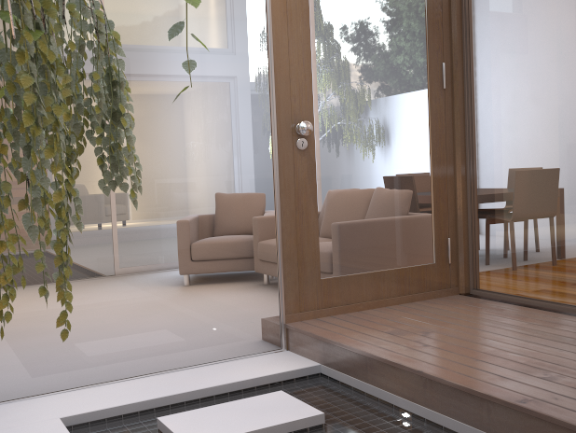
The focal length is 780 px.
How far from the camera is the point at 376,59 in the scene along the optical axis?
4.19 meters

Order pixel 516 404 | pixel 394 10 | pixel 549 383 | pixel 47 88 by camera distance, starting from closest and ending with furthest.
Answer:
pixel 47 88 < pixel 516 404 < pixel 549 383 < pixel 394 10

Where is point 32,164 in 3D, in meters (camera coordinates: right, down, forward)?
(-0.36, -0.07, 1.22)

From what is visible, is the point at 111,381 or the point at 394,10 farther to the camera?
the point at 394,10

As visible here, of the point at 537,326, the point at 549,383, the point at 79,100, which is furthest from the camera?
the point at 537,326

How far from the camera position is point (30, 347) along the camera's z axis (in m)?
3.58

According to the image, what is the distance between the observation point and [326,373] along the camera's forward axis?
363 cm

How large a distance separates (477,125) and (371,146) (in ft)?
2.07

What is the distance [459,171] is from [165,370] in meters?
1.87

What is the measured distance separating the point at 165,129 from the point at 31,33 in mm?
2578

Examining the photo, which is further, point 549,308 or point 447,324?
point 549,308

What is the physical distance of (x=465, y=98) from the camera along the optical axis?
14.3ft

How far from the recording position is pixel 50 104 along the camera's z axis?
1.22 m

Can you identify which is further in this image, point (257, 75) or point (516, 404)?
point (257, 75)

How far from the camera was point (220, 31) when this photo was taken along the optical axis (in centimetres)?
385

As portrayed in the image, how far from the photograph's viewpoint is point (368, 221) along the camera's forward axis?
420cm

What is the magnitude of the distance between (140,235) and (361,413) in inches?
53.4

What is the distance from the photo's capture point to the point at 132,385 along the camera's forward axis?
363cm

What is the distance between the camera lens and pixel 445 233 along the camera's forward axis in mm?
4393

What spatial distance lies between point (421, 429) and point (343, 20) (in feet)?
7.33

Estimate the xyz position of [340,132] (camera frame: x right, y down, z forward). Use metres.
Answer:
(0.27, -0.44, 4.12)

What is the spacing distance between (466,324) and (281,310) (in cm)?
95

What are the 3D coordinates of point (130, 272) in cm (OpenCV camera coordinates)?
(-67, 25, 373)
